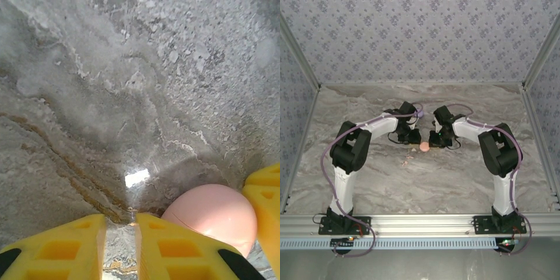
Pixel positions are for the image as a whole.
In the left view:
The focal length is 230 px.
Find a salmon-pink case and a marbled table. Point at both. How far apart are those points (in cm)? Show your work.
Salmon-pink case: at (210, 214), depth ≈ 9.1 cm
Marbled table: at (44, 117), depth ≈ 7.1 cm
Difference in the image plane ≈ 7.1 cm
Depth difference = 9.1 - 7.1 = 2.0 cm
Distance = √(difference in the image plane² + depth difference²) = √(7.1² + 2.0²) = 7.4 cm
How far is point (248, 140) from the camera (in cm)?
11.2
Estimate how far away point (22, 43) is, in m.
0.06
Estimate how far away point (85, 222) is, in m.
0.08
